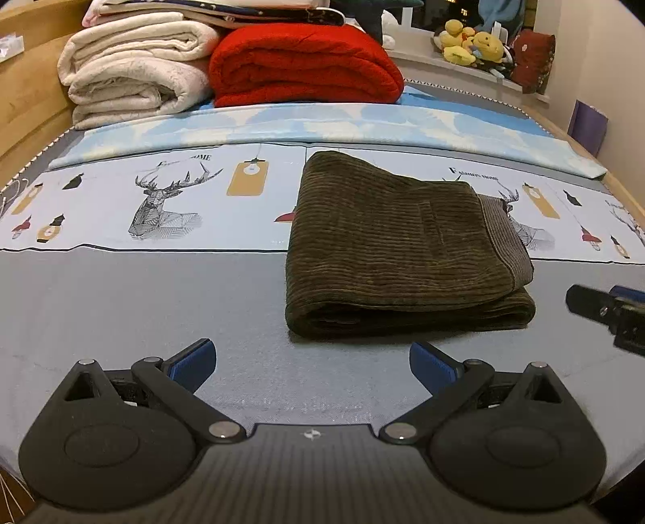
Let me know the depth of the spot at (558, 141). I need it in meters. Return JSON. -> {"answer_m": 0.805}
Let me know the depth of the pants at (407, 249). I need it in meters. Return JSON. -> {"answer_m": 0.313}
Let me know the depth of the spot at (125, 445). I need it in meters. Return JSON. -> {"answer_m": 0.047}
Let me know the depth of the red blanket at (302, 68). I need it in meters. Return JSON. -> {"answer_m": 0.700}
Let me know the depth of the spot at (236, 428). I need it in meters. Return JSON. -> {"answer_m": 0.060}
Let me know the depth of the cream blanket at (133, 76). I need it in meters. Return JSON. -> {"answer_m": 0.638}
